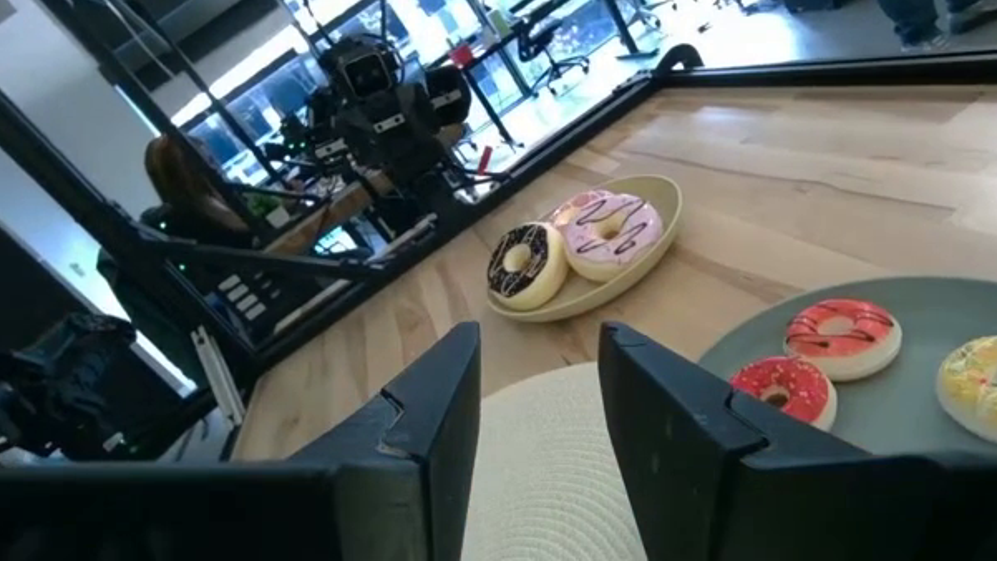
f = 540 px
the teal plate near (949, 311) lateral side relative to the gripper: Right.
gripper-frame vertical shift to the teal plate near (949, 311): 5.4 centimeters down.
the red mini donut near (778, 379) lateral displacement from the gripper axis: 12.4 centimeters to the right.
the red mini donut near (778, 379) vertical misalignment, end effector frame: 8.9 centimeters down.
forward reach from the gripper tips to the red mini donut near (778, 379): 12.6 centimeters.
